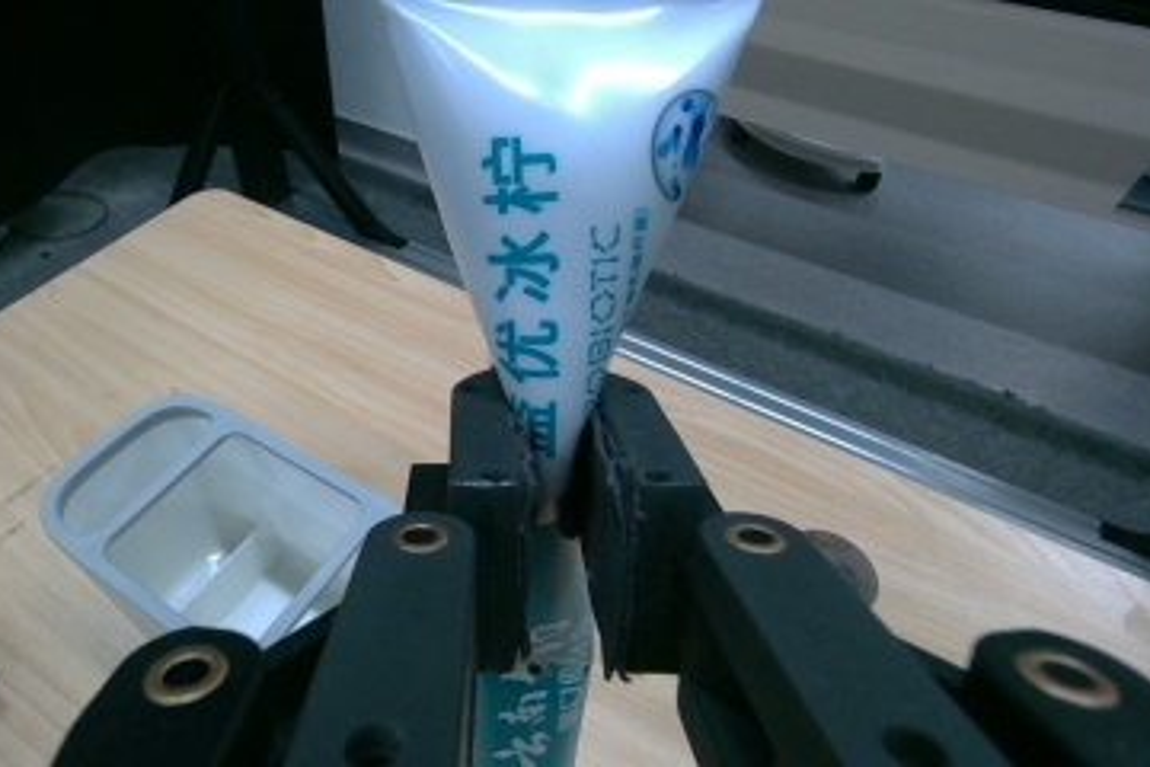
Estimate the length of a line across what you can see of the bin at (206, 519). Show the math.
Actual size ≈ 7.8 cm
Opposite edges: (156, 617), (263, 428)
Size in pixels = √((263 − 156)² + (617 − 428)²) = 217 px
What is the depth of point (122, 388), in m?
0.44
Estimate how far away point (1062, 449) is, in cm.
118.3
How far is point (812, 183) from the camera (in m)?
1.69
